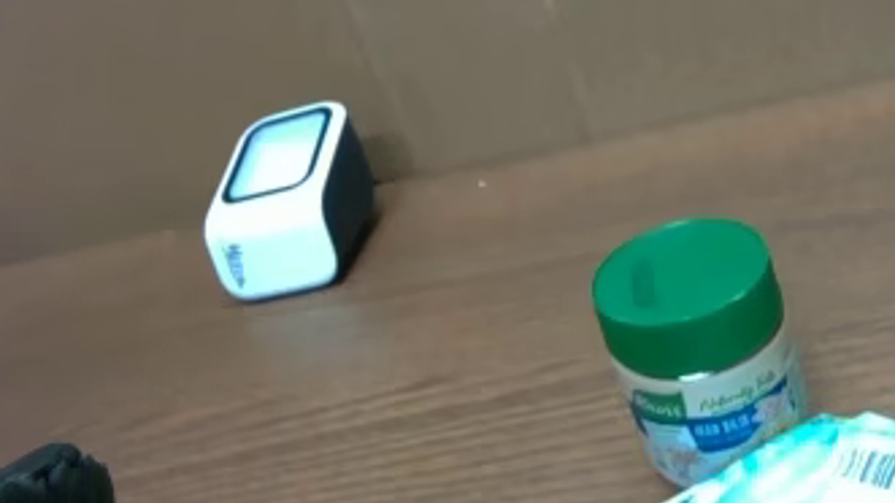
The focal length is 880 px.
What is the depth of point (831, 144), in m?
0.52
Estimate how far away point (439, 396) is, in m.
0.43
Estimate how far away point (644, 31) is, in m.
0.60
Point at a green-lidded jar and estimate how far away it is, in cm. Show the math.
Location: (685, 285)
Edge pixels: (621, 375), (783, 315)
Apparent span = √((783 − 621)² + (375 − 315)²) = 173 px
True span ≈ 5.9 cm
Depth = focal length × true span ÷ apparent span = 880 × 5.9 ÷ 173 = 30.0 cm
